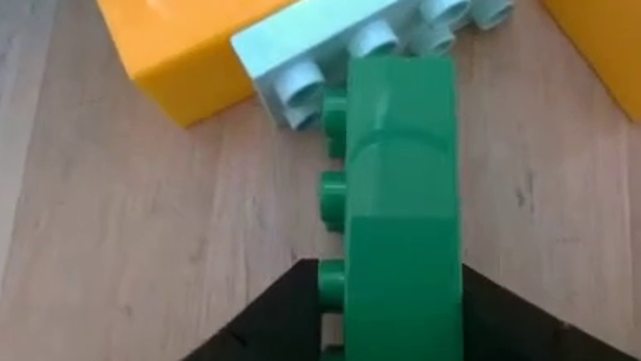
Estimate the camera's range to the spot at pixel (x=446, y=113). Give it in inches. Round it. about 4 in
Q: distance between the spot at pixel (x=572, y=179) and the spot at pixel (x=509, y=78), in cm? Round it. about 3 cm
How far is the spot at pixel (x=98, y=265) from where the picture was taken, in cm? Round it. about 12 cm
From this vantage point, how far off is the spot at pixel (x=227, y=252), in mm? about 121 mm
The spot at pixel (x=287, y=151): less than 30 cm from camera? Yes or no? yes
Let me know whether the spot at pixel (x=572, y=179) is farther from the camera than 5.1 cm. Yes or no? yes
